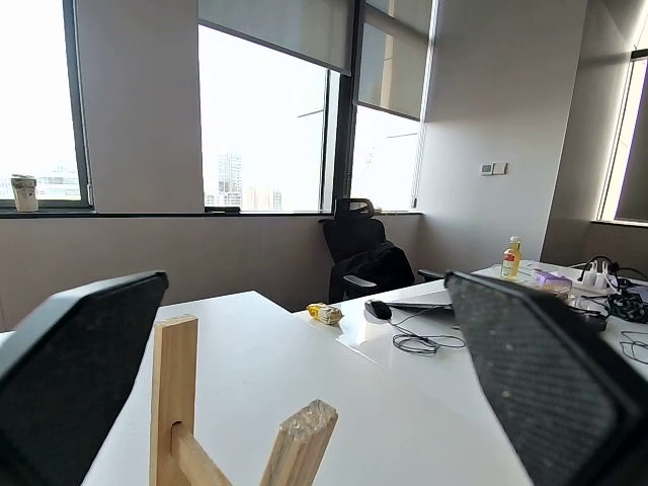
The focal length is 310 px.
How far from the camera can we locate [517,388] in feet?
0.21

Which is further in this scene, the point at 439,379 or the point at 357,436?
the point at 439,379

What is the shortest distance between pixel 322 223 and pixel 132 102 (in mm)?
1124

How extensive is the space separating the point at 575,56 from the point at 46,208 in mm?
2755

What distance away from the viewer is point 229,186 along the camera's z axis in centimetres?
174.9

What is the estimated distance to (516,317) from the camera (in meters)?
0.06

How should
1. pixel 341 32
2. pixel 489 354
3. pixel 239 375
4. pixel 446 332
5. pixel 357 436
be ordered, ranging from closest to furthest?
1. pixel 489 354
2. pixel 357 436
3. pixel 239 375
4. pixel 446 332
5. pixel 341 32

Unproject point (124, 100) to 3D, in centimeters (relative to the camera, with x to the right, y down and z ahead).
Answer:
(-79.2, -67.4, 128.8)

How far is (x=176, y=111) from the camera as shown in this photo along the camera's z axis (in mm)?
1404

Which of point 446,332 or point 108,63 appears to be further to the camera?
point 108,63

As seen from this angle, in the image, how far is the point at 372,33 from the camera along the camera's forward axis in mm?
2014

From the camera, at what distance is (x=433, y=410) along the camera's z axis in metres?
0.53

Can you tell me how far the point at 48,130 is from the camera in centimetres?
125.6

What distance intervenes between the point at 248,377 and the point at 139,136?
124.8 centimetres

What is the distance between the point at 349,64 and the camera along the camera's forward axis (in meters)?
1.99

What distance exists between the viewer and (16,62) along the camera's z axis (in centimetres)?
114.8

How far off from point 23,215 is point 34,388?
1.57 m

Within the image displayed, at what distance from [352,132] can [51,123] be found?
1611 millimetres

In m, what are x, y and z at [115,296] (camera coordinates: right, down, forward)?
(-0.046, 0.008, 0.071)

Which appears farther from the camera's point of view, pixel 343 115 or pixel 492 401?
pixel 343 115

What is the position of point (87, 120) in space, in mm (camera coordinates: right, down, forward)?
(-909, -567, 1236)

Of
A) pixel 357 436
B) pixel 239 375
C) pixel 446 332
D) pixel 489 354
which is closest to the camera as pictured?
pixel 489 354

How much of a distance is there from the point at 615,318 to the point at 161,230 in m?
1.77
